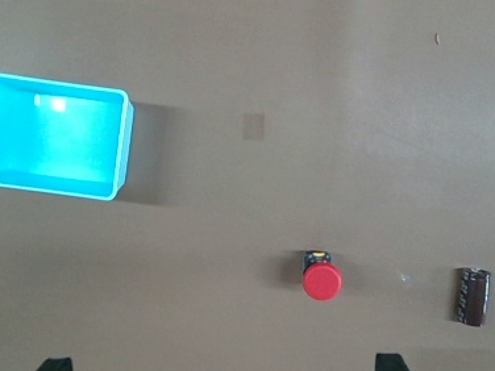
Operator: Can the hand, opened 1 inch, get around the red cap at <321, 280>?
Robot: nope
